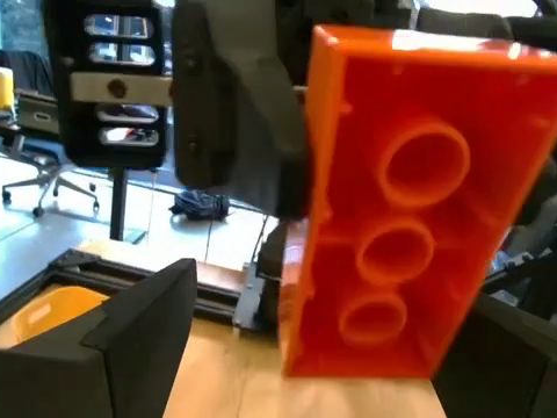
Which is closer to where the photo was taken from, the spot at (64, 230) or the spot at (80, 196)?
spot at (64, 230)
Checking: how far is the spot at (185, 214) from my camera right now in centimetres? Number only.
302
Check if the spot at (98, 141) is closer to camera than the spot at (71, 323). (yes/no)
No
depth check: the spot at (13, 185) beyond the spot at (7, 286)? (yes/no)
Yes
Estimate the distance that separates the spot at (71, 323) and the spot at (98, 141). In centimetres, please. Number only.
10
